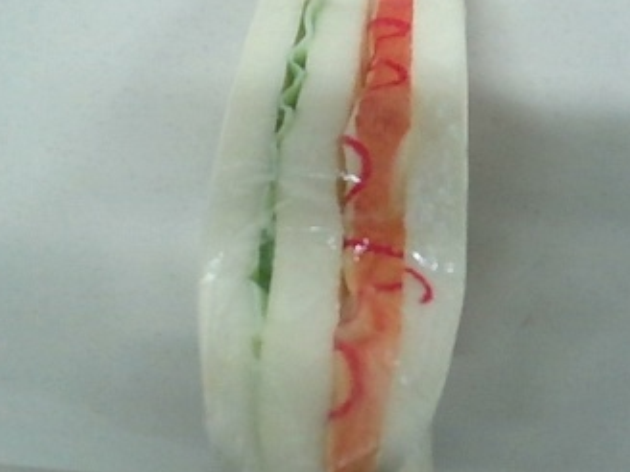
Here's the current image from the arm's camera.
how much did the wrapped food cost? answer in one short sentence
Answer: i can't tell its price from the photo.
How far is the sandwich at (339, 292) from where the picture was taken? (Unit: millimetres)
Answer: Approximately 129 mm.
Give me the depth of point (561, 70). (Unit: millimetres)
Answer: Roughly 197 mm.
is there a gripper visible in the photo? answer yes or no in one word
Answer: no
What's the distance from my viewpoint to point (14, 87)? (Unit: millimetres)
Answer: That's 217 mm.
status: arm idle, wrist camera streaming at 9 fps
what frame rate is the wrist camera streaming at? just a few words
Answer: 9 fps
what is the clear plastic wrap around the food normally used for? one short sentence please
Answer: it's used to keep food fresh and clean.
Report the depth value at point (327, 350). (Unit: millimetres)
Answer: Roughly 127 mm.
